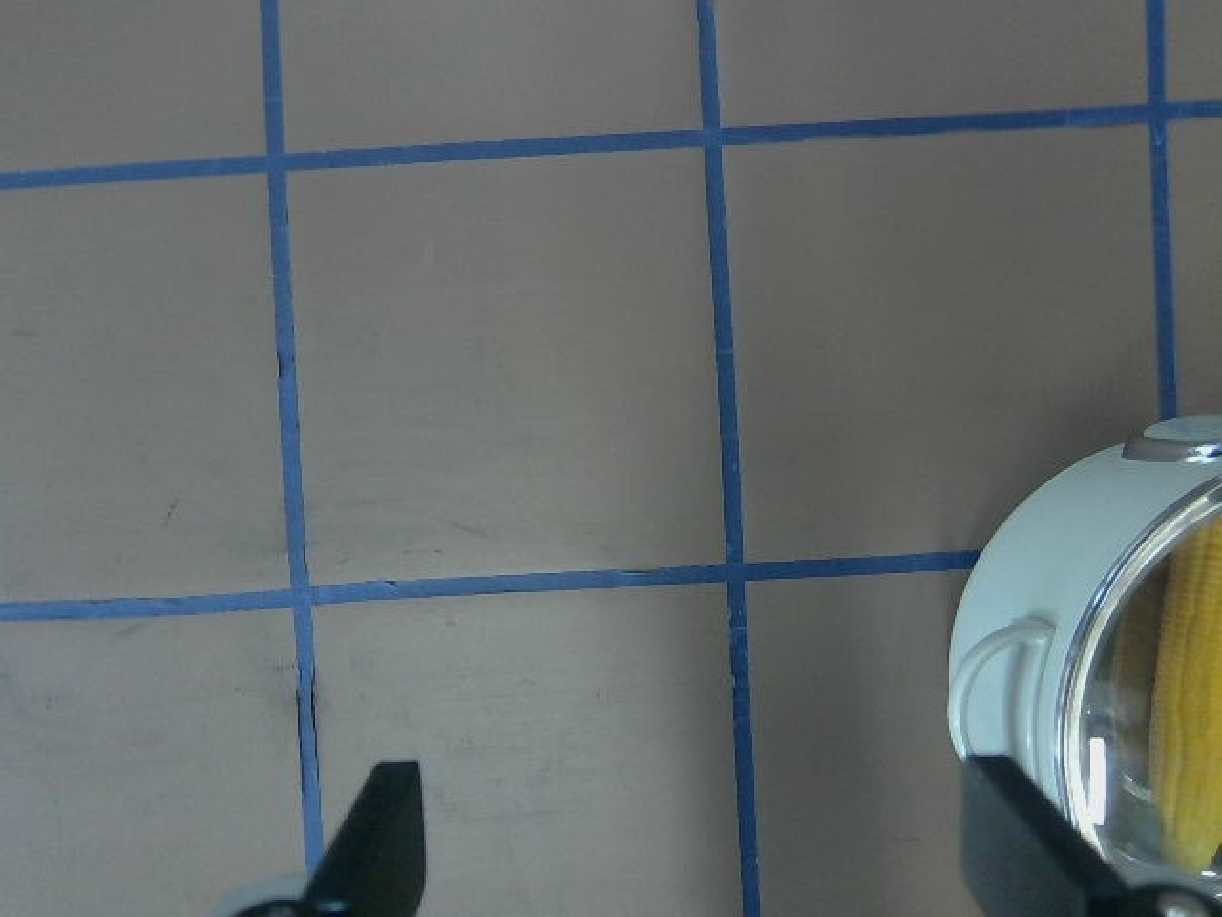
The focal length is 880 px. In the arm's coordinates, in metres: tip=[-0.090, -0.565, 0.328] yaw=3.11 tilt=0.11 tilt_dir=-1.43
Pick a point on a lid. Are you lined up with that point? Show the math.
Lid: pixel (1138, 730)
Spot straight below the gripper: (650, 565)
Offset right in the image ≈ 0.240 m
Offset up in the image ≈ -0.078 m
Image right, in the arm's axes = (cos(yaw), sin(yaw)) = (cos(3.11), sin(3.11)) = (-1.000, 0.032)
Image up, in the arm's axes = (-sin(yaw), cos(yaw)) = (-0.032, -1.000)
Move = offset right · image right + offset up · image up = 0.240 · (-1.000, 0.032) + (-0.078) · (-0.032, -1.000) = (-0.238, 0.086) m
Goal = tip + move = (-0.090, -0.565) + (-0.238, 0.086) = (-0.328, -0.479) m
Distance to move = √((-0.238)² + 0.086²) = 0.253 m
Lined up (within 0.02 m)? 0.253 ≥ 0.02, so no
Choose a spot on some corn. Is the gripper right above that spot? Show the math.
Corn: pixel (1186, 721)
Spot straight below the gripper: (650, 565)
Offset right in the image ≈ 0.249 m
Offset up in the image ≈ -0.067 m
Image right, in the arm's axes = (cos(yaw), sin(yaw)) = (cos(3.11), sin(3.11)) = (-1.000, 0.032)
Image up, in the arm's axes = (-sin(yaw), cos(yaw)) = (-0.032, -1.000)
Move = offset right · image right + offset up · image up = 0.249 · (-1.000, 0.032) + (-0.067) · (-0.032, -1.000) = (-0.247, 0.075) m
Goal = tip + move = (-0.090, -0.565) + (-0.247, 0.075) = (-0.337, -0.490) m
Distance to move = √((-0.247)² + 0.075²) = 0.258 m
Lined up (within 0.02 m)? 0.258 ≥ 0.02, so no
